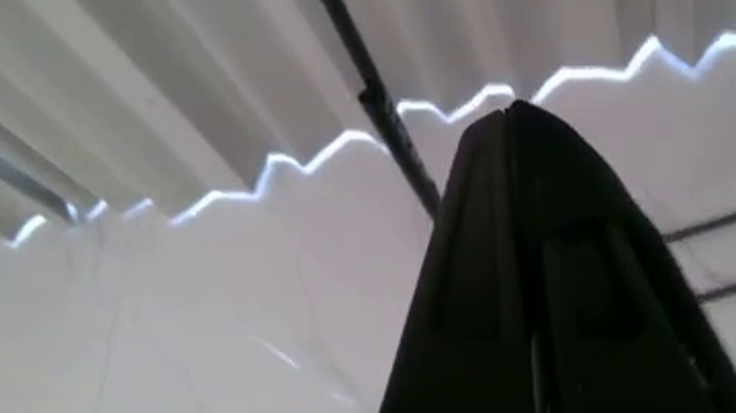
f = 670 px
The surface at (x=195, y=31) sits 1.29 m from the camera.
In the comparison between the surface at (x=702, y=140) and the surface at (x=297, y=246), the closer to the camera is the surface at (x=702, y=140).
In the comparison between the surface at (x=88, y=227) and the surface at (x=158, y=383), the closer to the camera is the surface at (x=158, y=383).
